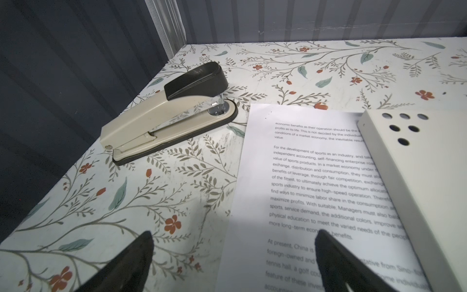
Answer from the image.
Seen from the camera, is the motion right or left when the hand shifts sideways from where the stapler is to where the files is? right
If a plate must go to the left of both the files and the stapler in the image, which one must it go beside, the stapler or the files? the stapler
